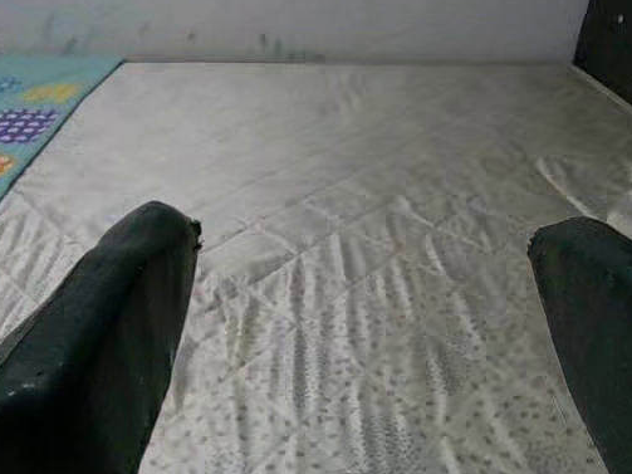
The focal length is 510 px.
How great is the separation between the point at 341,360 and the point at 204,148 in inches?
21.19

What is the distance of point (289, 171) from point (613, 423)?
0.826m

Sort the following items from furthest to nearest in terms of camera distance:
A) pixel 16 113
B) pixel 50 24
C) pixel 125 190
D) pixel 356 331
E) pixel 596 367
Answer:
pixel 50 24 → pixel 16 113 → pixel 125 190 → pixel 356 331 → pixel 596 367

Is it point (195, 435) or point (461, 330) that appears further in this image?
point (461, 330)

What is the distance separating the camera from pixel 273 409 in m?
0.521

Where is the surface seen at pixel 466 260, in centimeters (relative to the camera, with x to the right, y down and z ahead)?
(20.9, 3.3, 70.6)

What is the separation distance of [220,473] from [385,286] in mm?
299

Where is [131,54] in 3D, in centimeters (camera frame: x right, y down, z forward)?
(-48.6, -47.9, 133.1)

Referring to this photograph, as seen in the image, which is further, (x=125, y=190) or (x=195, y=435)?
(x=125, y=190)

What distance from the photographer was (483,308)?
634mm

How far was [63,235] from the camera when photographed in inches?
29.27

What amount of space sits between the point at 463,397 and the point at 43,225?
0.627 m

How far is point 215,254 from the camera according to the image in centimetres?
71.0

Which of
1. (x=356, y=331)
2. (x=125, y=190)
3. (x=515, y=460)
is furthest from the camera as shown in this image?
(x=125, y=190)

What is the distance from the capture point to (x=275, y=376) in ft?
1.811

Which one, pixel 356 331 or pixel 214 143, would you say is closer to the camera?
pixel 356 331

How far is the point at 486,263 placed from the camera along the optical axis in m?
0.705

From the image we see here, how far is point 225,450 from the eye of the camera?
1.596ft

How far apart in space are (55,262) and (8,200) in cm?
19.9

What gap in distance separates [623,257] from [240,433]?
0.475 meters

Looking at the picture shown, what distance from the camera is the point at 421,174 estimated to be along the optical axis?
34.98 inches

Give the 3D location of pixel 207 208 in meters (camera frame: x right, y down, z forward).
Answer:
(-0.167, -0.045, 0.798)

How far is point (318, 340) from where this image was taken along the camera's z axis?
23.28 inches
